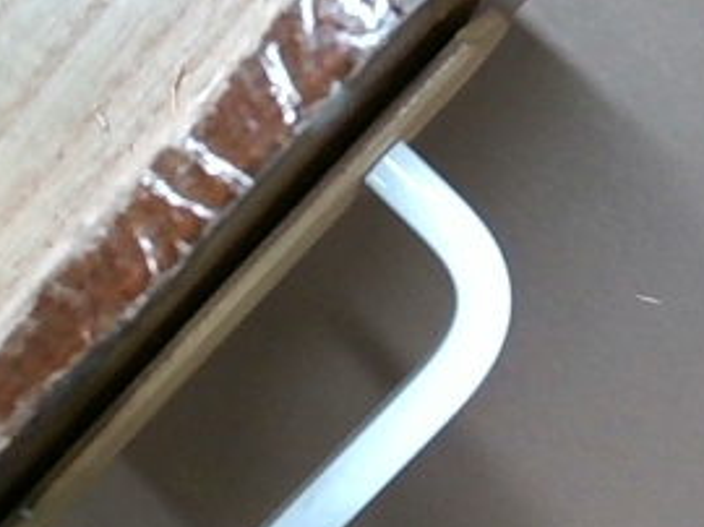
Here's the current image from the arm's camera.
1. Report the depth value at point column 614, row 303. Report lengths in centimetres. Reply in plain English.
The camera is separated from point column 614, row 303 by 28.2 cm.
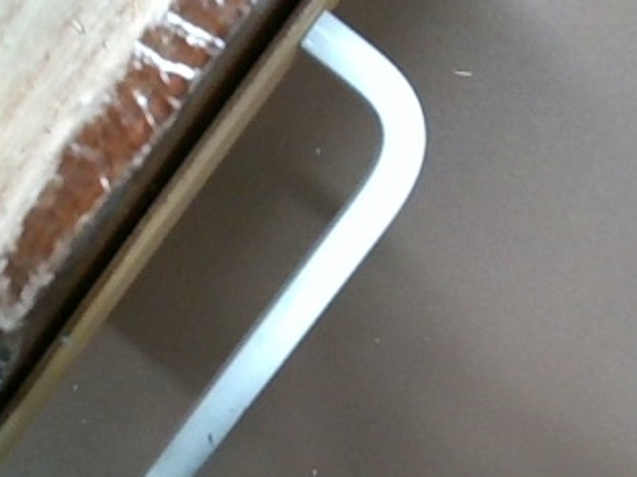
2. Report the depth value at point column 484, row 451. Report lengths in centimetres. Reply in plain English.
The camera is separated from point column 484, row 451 by 28.6 cm.
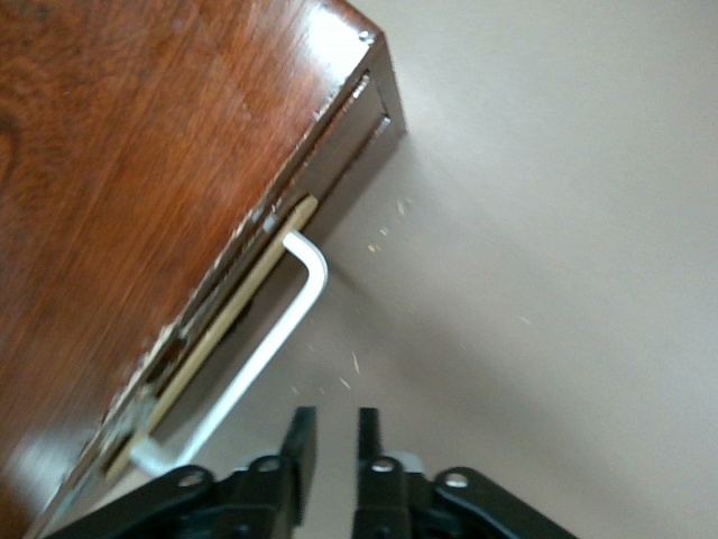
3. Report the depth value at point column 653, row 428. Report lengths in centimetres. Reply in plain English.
The camera is separated from point column 653, row 428 by 36.2 cm.
